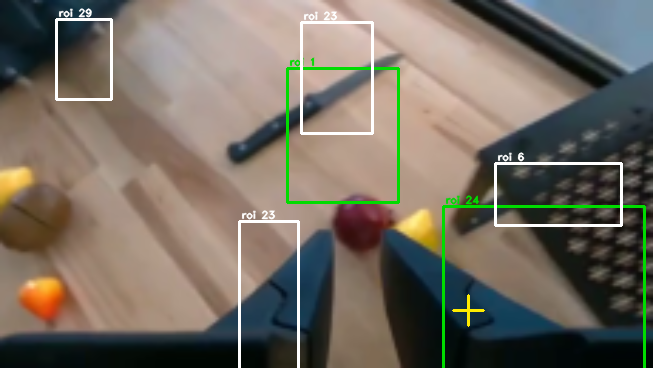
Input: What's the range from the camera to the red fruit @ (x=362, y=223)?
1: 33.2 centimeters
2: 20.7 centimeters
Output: 1
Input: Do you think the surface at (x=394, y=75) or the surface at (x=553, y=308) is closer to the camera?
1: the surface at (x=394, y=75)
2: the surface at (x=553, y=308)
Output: 2
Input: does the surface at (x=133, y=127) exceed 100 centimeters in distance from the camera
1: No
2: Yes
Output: 1
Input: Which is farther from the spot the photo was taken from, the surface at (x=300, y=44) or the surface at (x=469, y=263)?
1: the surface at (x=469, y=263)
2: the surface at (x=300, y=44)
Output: 2
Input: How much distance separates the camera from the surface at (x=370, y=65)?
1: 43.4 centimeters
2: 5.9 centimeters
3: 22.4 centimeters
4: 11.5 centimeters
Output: 1
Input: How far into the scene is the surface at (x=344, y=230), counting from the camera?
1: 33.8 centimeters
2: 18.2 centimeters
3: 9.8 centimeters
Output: 1
